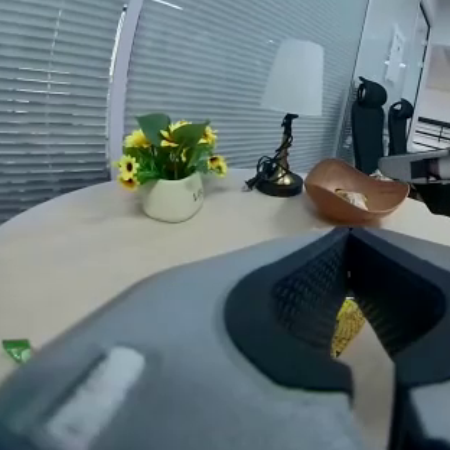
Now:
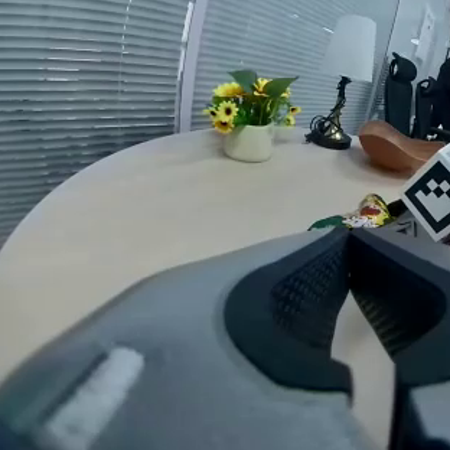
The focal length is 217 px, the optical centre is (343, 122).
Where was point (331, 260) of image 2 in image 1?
on the gripper
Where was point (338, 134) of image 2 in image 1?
[286, 178]
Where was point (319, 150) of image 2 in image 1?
[260, 200]
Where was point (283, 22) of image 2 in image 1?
[227, 50]
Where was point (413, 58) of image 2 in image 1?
[382, 81]
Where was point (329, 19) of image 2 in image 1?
[283, 45]
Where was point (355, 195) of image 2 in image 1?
hidden
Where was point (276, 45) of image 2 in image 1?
[219, 76]
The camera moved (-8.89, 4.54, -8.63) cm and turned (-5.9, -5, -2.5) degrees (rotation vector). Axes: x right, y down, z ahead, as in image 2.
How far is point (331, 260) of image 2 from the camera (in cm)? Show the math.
Same point in image 1: it moves with the camera, so can't triangulate
Estimated depth ≈ 8.6 cm
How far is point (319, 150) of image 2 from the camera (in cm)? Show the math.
Same point in image 1: (260, 200)
Lens distortion: too large to triangulate
Estimated depth ≈ 59.2 cm
